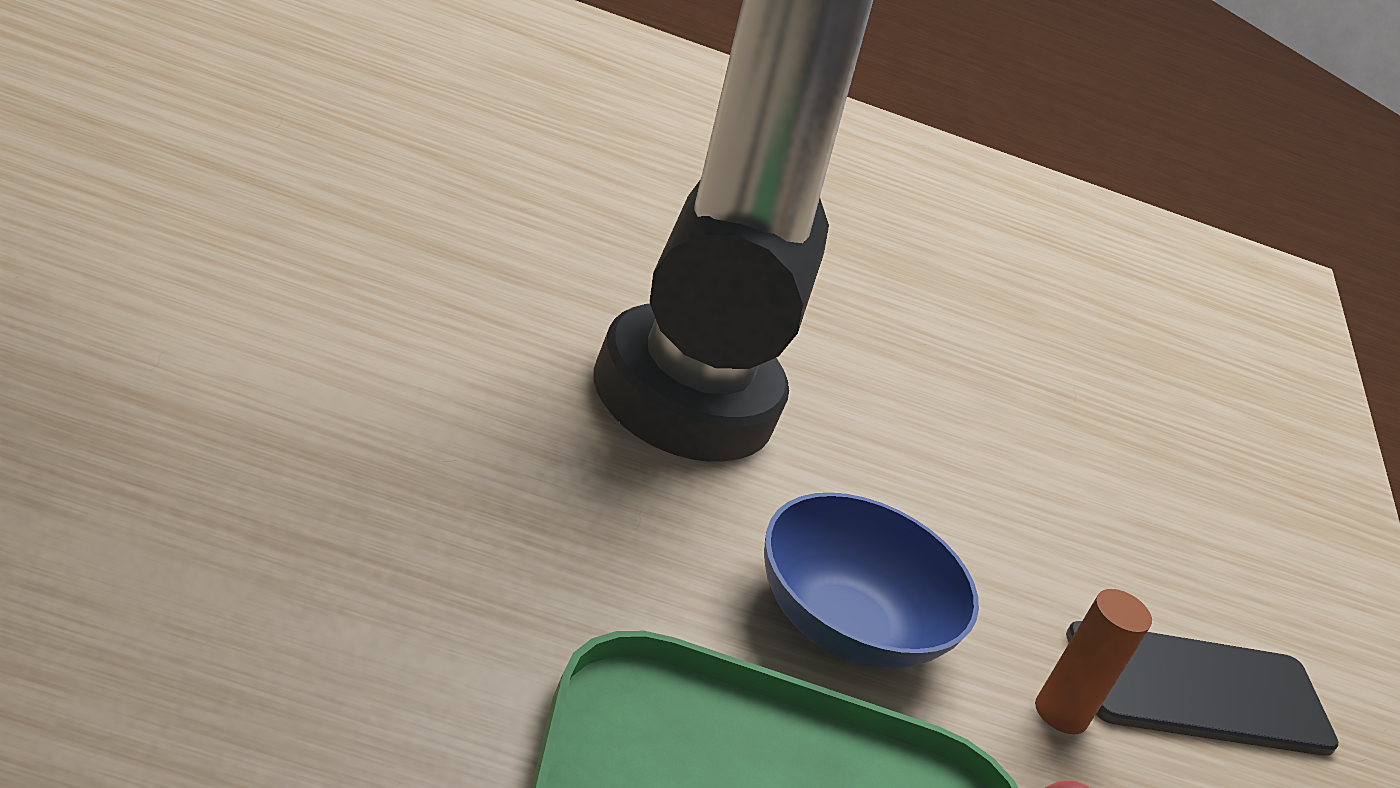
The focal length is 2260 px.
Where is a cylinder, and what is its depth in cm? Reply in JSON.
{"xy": [1093, 661], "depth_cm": 122.1}
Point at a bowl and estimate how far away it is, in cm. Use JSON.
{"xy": [868, 580], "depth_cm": 128.9}
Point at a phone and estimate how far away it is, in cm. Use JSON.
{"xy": [1219, 695], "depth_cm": 131.1}
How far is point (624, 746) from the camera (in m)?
1.12
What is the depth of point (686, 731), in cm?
114.7
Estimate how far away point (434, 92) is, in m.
1.56
